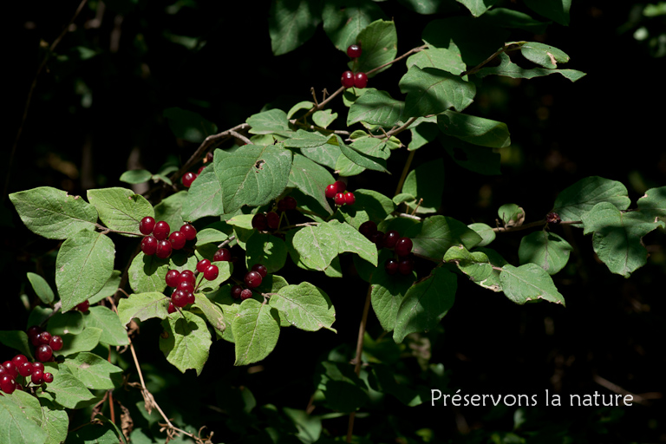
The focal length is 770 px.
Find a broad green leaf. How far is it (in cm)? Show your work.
Pixel: (54, 212)
Endpoints: (9, 199), (96, 221)
Size in the image = sqrt((96 - 9)^2 + (221 - 199)^2) = 90 px
Physical size ≈ 4.6 cm
Distance from the camera = focal length * physical size / size in the image = 770 * 4.6 / 90 = 39.4 cm
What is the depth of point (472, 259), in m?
0.39
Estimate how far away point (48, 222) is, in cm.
39.7
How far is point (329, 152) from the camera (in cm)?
44.0
